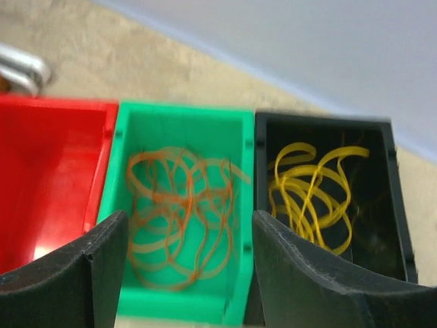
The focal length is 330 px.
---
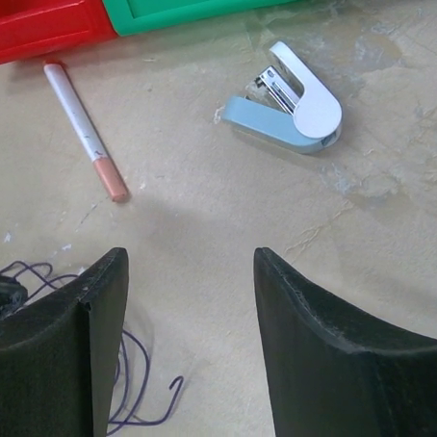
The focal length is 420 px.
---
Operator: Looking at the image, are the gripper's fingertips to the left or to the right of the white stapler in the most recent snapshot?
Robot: Left.
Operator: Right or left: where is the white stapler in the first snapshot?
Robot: Left.
